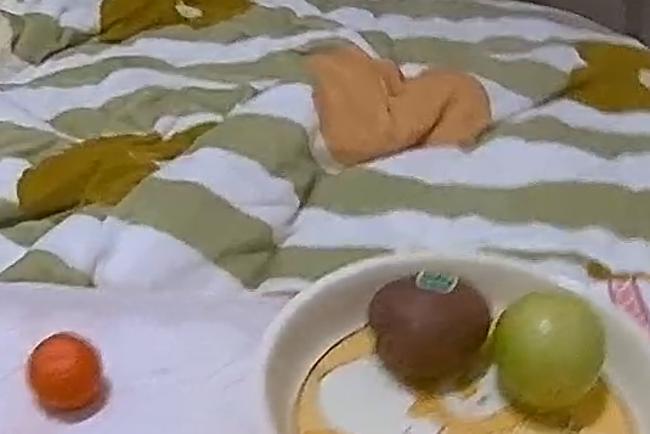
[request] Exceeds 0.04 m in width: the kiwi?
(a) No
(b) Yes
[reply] (b) Yes
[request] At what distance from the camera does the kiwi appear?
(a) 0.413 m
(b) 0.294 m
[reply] (a) 0.413 m
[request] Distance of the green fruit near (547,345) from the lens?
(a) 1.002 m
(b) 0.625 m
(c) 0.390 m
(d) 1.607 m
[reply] (c) 0.390 m
